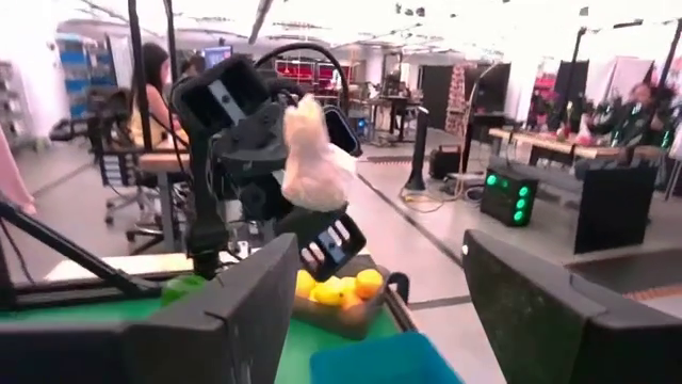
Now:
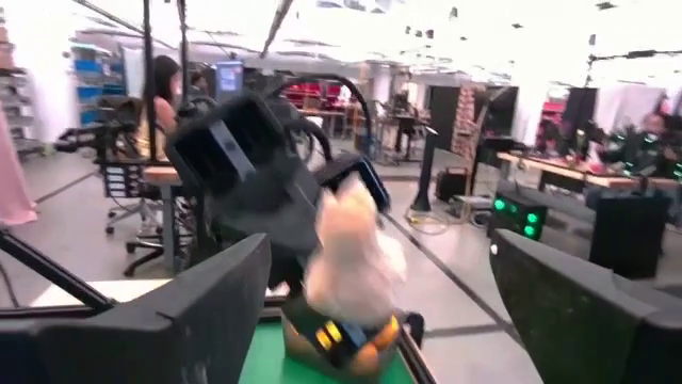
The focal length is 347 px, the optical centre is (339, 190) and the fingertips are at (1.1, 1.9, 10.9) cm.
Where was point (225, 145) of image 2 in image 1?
[221, 98]
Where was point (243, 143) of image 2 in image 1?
[237, 98]
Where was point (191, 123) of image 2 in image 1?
[191, 81]
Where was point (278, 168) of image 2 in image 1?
[265, 113]
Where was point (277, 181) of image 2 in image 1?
[265, 124]
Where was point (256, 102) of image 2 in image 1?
[246, 64]
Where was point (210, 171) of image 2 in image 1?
[209, 121]
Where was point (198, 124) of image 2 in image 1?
[198, 81]
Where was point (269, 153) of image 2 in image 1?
[258, 105]
